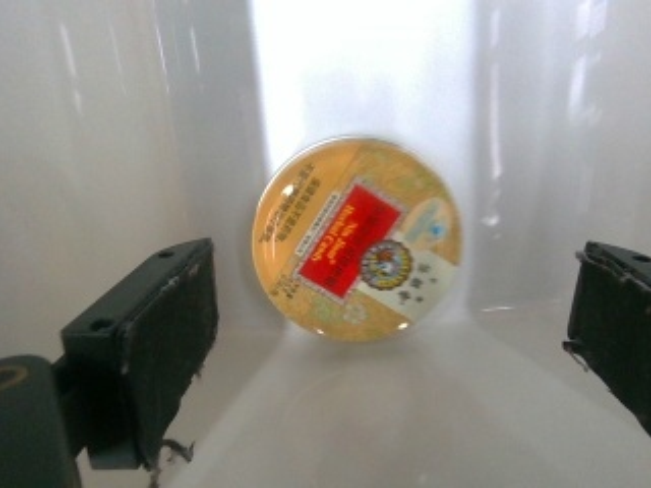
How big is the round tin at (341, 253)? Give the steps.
Physical size ≈ 6.6 cm
Edges: (283, 312), (426, 169)
Size in the image = √((426 − 283)² + (312 − 169)²) = 202 px
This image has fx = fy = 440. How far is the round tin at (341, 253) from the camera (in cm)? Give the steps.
Depth = focal length × physical size ÷ size in the image = 440 × 6.6 ÷ 202 = 14.4 cm
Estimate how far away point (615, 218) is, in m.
0.176
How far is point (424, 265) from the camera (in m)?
0.146
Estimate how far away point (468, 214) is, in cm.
17.3
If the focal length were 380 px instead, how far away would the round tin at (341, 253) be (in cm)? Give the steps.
Depth = focal length × physical size ÷ size in the image = 380 × 6.6 ÷ 202 = 12.4 cm
